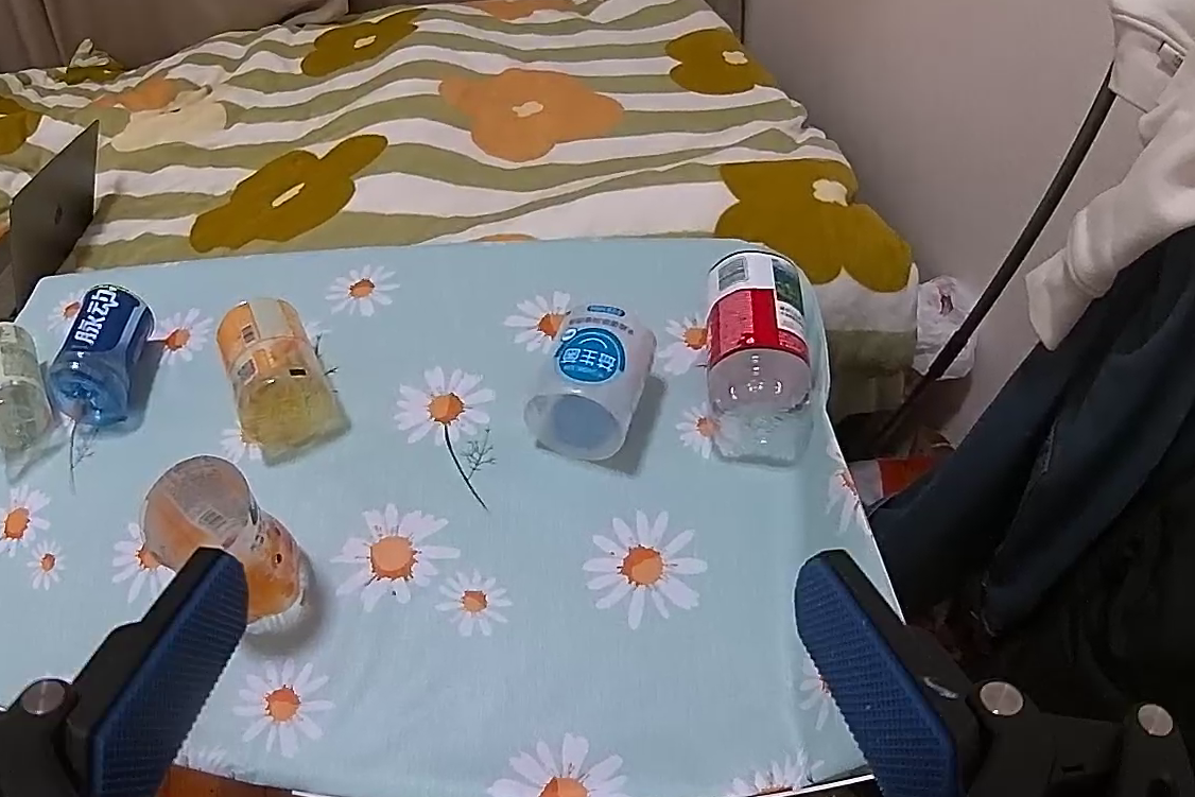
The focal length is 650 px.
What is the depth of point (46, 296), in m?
0.508
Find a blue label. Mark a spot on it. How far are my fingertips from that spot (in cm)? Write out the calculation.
Where the fingertips would meet: pixel (522, 551), depth ≈ 12.9 cm
Blue label: pixel (588, 354), depth ≈ 35.2 cm
Forward = object depth - fingertip depth = 35.2 - 12.9 = 22.3 cm
Right of the fingertips ≈ 3.8 cm
Down from the fingertips ≈ -4.5 cm
Straight-line distance = √(forward² + right² + down²) = √(22.3² + 3.8² + (-4.5)²) = 23.1 cm
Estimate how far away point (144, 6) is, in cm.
132.7
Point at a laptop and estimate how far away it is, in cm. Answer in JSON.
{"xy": [51, 211], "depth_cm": 78.7}
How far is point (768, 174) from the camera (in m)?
0.693
